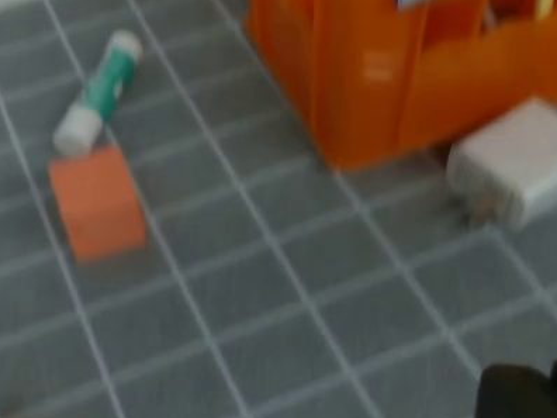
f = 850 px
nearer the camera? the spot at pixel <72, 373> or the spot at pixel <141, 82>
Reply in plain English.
That's the spot at pixel <72, 373>.

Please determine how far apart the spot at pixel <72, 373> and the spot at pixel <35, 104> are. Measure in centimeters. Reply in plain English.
Approximately 18.1 cm.

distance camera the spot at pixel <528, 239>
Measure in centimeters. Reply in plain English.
Roughly 42.7 cm.

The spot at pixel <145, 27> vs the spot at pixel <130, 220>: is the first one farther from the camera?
Yes.

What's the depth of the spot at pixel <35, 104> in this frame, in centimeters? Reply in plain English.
The camera is 49.0 cm from the spot at pixel <35, 104>.

